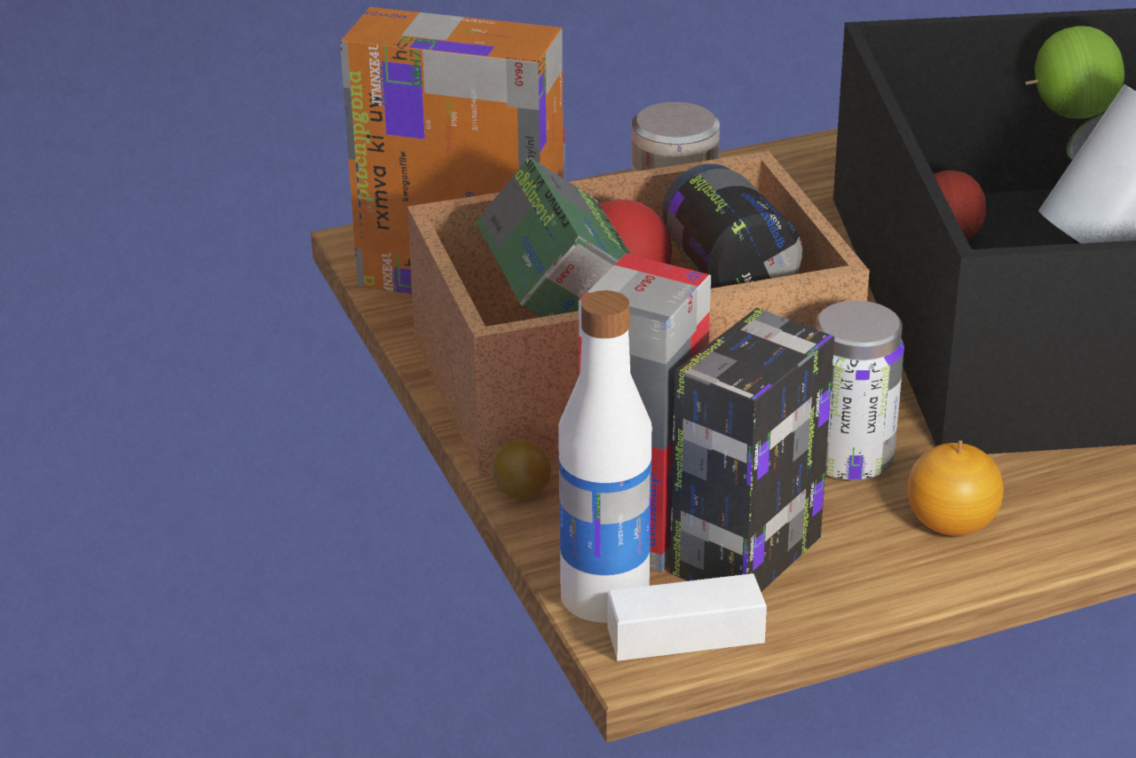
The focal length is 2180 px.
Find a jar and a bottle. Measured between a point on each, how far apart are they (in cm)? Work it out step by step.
Jar: pixel (863, 388), depth: about 153.5 cm
Bottle: pixel (603, 467), depth: about 138.6 cm
Difference across the image: about 19.1 cm
Depth difference = 153.5 - 138.6 = 14.9 cm
Straight-line distance = sqrt(difference across the image^2 + depth difference^2) = sqrt(19.1^2 + 14.9^2) = 24.2 cm
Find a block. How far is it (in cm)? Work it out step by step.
Location: (686, 617)
Opposite edges: (607, 626), (766, 607)
Apparent size = sqrt((766 - 607)^2 + (626 - 607)^2) = 160 px
Real size: about 10.4 cm
Depth = focal length * real size / apparent size = 2180 * 10.4 / 160 = 141.7 cm
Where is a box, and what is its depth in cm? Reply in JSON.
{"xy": [549, 240], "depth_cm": 157.1}
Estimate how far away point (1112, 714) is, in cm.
265.4
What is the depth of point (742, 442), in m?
1.398
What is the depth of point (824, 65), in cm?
419.9
